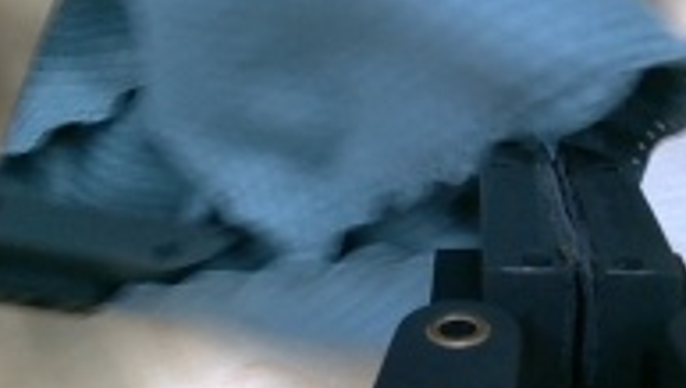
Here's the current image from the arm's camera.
1. In this image, which is closer: the spot at pixel 12,172 or the spot at pixel 638,87?
spot at pixel 638,87
2. how far away is the spot at pixel 549,354 from the spot at pixel 638,87
[centimetres] No need to be exact.
5
3. How far away from the viewer does the spot at pixel 470,322 sit? [centimetres] No need to be exact.
7
